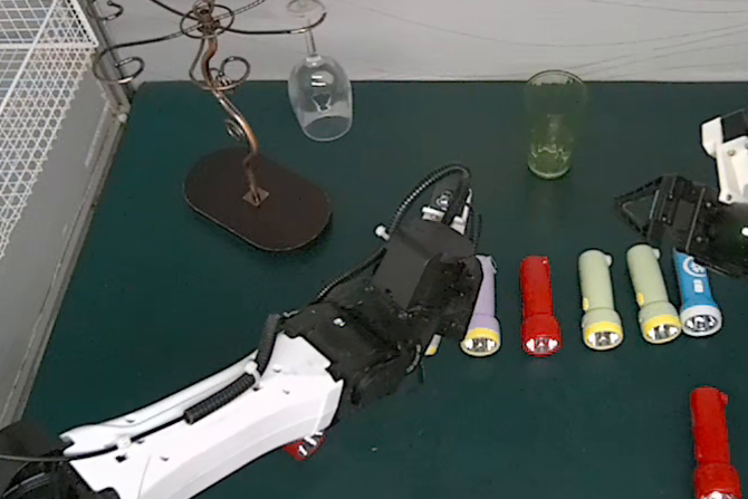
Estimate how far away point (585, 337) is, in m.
0.95
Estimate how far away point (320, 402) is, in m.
0.56
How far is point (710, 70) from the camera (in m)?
1.25
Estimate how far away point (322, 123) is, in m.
0.98
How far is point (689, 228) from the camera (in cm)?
71.8
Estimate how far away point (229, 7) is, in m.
0.88
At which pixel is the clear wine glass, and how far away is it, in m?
(323, 89), 0.915 m
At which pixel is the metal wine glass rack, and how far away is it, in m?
(210, 25), 0.864 m
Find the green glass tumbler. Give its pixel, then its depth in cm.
(552, 98), 106.0 cm
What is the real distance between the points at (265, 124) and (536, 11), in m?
0.44
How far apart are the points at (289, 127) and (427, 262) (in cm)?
39.9
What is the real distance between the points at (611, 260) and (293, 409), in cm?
55.6
